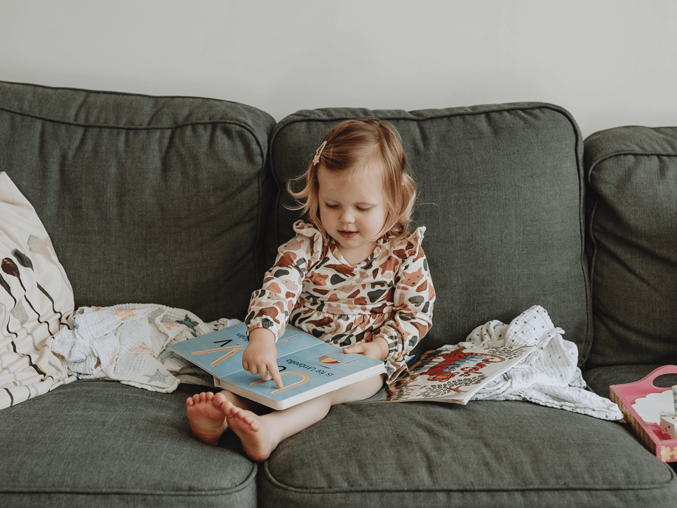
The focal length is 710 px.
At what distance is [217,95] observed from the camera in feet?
6.11

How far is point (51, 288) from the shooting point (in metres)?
1.47

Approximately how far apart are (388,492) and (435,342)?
1.76 ft

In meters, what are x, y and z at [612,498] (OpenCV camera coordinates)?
(0.41, 0.37, 1.10)

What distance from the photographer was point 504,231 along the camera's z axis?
1.54 metres

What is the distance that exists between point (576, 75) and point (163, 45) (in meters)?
1.09

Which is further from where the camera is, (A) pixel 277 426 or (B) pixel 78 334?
(B) pixel 78 334

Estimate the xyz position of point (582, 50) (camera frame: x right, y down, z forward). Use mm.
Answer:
(635, -530, 1878)

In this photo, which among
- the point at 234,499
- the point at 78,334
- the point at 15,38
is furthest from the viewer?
the point at 15,38

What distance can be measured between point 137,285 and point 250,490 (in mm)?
622

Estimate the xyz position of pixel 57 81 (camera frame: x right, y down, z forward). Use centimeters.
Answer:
(-74, -46, 183)

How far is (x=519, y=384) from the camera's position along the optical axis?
4.46 ft

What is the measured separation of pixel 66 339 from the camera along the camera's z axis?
1417mm

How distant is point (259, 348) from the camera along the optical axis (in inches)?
51.8

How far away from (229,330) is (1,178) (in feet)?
1.97

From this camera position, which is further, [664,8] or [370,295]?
[664,8]

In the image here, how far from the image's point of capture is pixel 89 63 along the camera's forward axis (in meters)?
1.82

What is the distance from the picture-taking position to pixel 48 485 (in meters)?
1.04

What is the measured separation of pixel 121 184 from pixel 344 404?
692 mm

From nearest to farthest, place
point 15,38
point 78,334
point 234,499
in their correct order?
point 234,499, point 78,334, point 15,38

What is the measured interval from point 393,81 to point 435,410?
0.94 metres

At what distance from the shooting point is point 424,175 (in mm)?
1551
